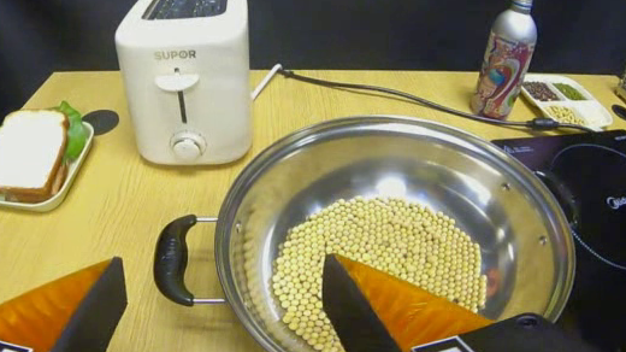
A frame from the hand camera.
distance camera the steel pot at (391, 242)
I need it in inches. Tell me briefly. I'd estimate 12.3 inches.
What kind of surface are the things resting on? They are on a light wood-look tabletop, with a black cooktop at the right side.
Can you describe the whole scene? A wide metal pan holding pale round beans sits in front, with two orange and black gripper fingers at the bottom edge. Behind it are a white toaster, a colorful patterned bottle and a divided dish of beans, while a sandwich sits in a dish on the left. A black cooktop is on the right, and the background is dark.
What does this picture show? It shows a robot gripper's view of a kitchen-style table with a shiny pan of beans, a toaster, a sandwich, a bottle and a cooktop.
